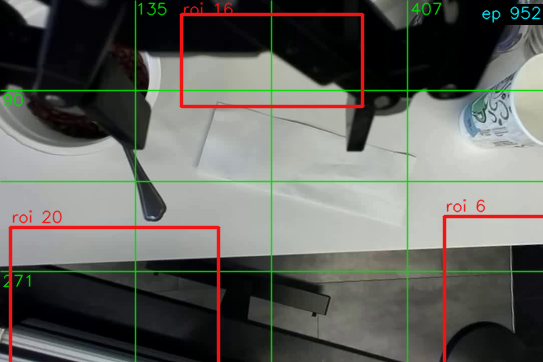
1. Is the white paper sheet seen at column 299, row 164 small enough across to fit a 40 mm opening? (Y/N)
N
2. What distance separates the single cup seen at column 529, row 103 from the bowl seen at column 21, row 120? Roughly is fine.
498 mm
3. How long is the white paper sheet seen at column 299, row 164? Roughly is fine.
231 mm
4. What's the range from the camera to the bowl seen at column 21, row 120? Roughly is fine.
324 mm
